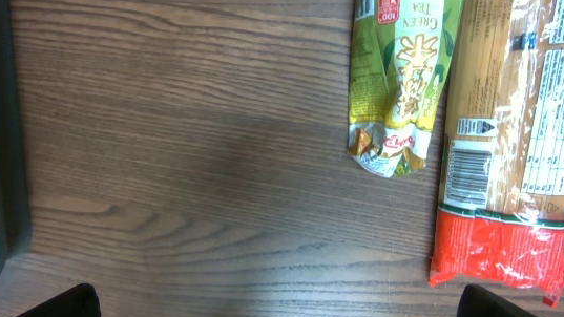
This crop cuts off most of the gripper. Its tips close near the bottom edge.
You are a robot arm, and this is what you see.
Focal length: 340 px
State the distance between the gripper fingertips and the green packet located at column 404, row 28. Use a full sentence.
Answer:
From the end effector fingertips to the green packet located at column 404, row 28 it is 0.168 meters.
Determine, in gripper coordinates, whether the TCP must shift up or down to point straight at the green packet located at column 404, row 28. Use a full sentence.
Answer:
In the tool frame, pointing straight at the green packet located at column 404, row 28 requires the gripper to move up.
